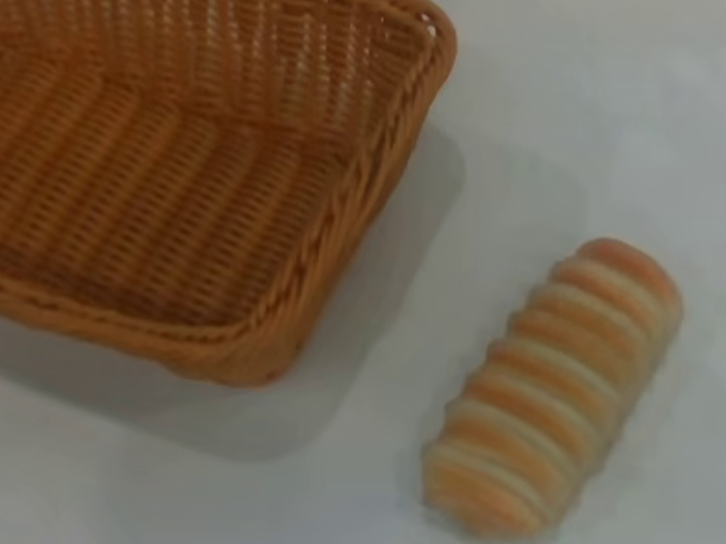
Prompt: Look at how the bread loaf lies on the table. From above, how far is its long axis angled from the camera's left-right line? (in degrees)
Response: 57

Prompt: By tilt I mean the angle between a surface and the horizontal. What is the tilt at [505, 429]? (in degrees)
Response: 8

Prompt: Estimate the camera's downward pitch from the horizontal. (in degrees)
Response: 56

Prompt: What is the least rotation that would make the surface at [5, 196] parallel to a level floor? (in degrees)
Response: 4

